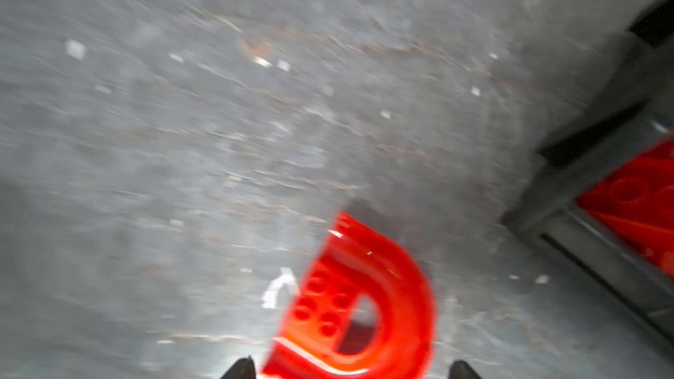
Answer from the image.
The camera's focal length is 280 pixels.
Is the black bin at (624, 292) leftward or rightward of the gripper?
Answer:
right
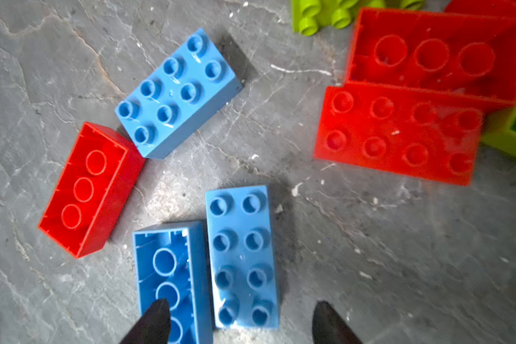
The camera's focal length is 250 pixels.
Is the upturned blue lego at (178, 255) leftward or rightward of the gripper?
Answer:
left
